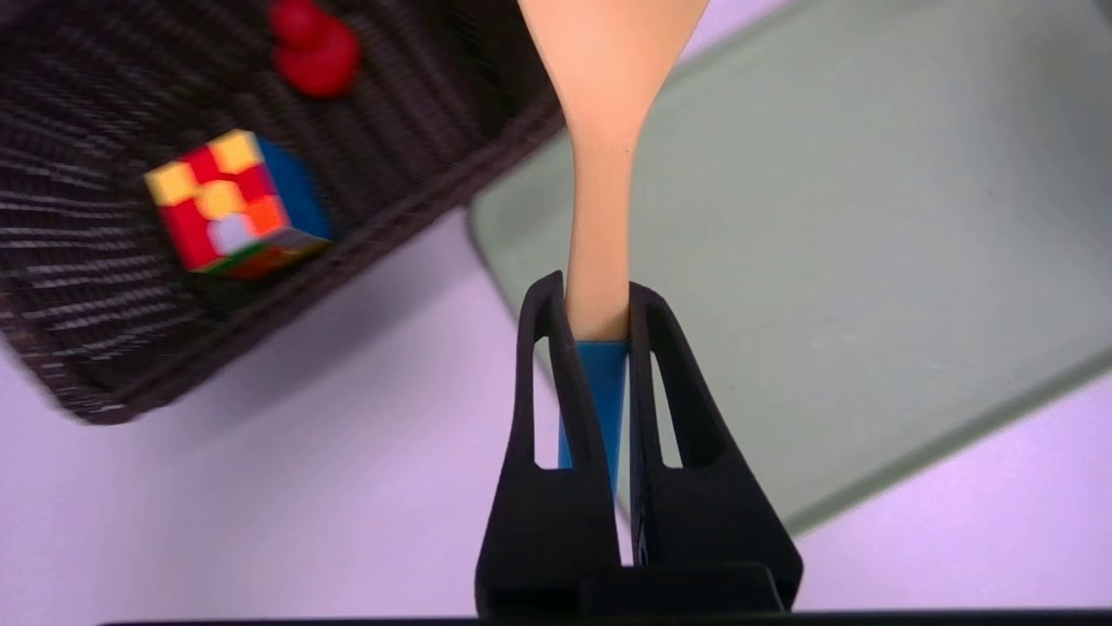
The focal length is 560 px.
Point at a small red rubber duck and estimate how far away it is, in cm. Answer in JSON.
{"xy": [318, 46], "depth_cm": 31.5}
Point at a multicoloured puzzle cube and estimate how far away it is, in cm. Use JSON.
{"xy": [245, 223], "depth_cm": 28.4}
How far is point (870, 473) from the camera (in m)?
0.32
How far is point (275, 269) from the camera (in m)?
0.34
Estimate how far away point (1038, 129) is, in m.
0.32
